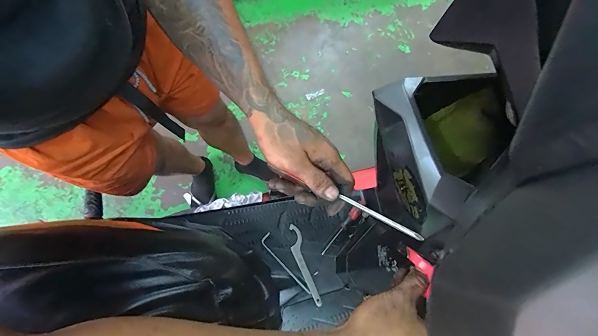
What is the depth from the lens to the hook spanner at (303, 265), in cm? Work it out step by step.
Opposite edges: (292, 223), (317, 306)
True size across the line of sight ≈ 19.6 cm
Apparent size = √((317 - 292)² + (306 - 223)²) = 87 px
Focal length ≈ 310 px
Depth = focal length × true size / apparent size = 310 × 19.6 / 87 = 69.8 cm
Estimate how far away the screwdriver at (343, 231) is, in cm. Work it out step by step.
Opposite edges: (361, 210), (330, 256)
True size across the line of sight ≈ 13.1 cm
Apparent size = √((361 - 330)² + (256 - 210)²) = 55 px
Depth = focal length × true size / apparent size = 310 × 13.1 / 55 = 73.8 cm
